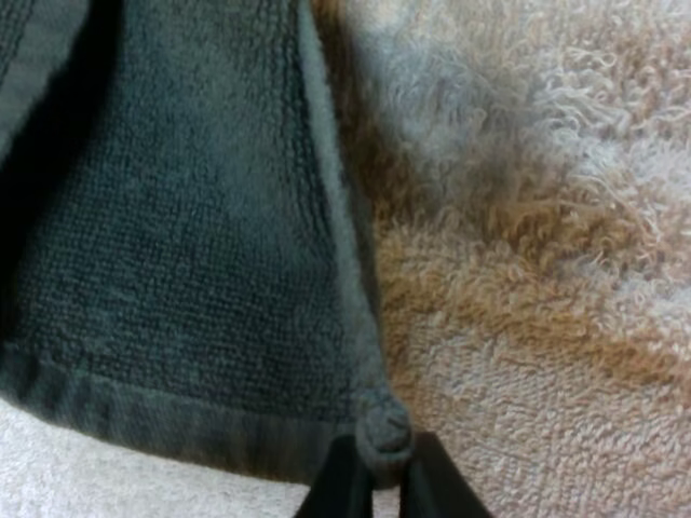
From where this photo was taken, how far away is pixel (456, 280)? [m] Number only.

0.18

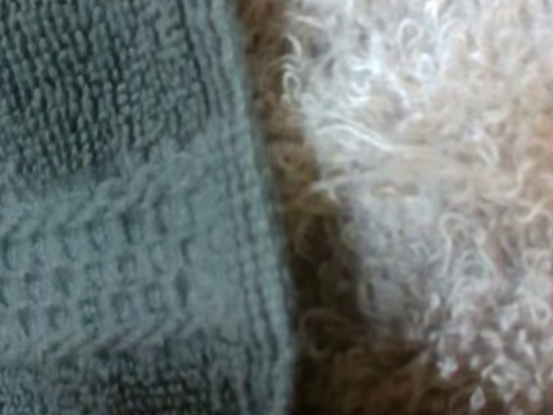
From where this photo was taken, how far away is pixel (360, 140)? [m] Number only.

0.12

